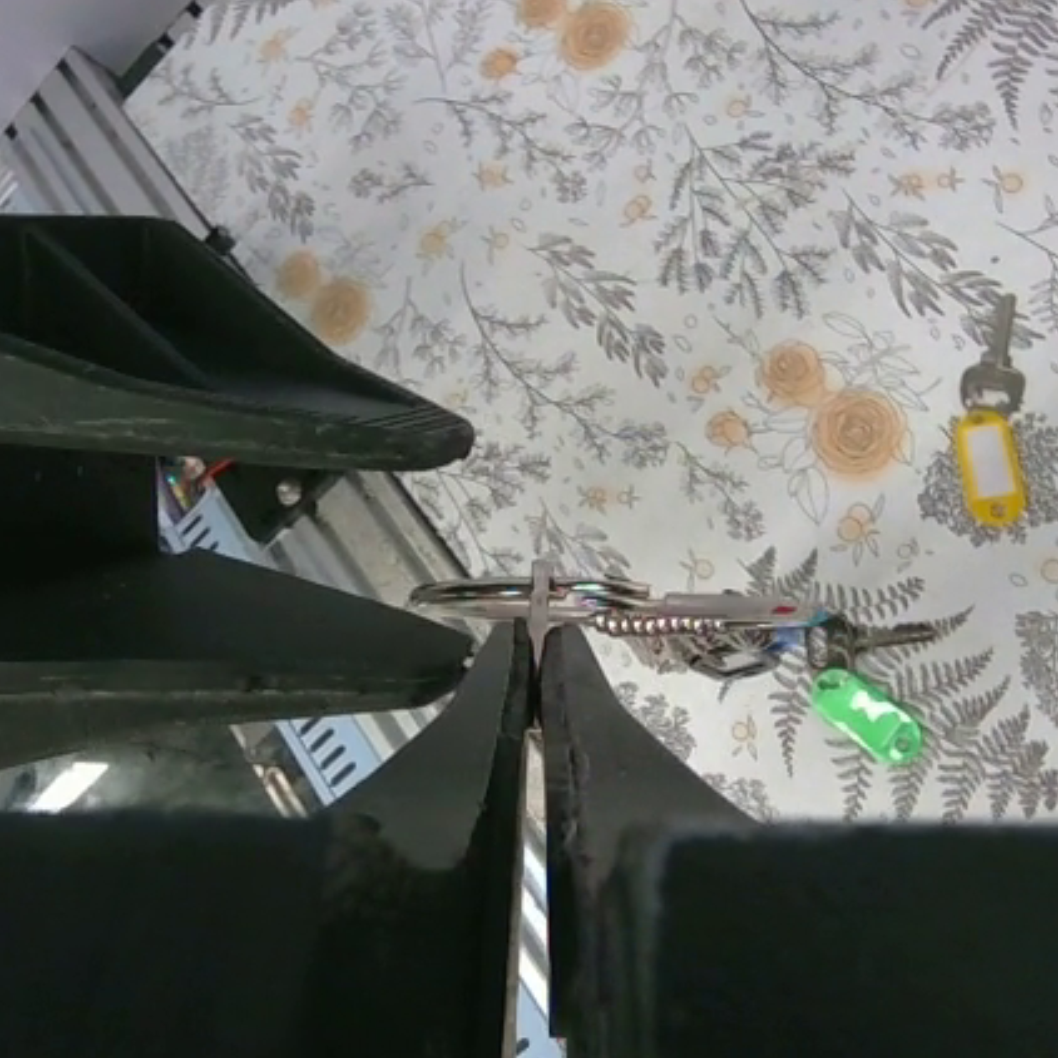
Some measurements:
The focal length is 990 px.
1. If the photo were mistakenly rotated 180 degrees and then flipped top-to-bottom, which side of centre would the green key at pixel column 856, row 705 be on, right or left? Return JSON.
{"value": "left"}
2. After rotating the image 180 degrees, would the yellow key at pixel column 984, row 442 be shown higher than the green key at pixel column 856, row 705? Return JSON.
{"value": "no"}
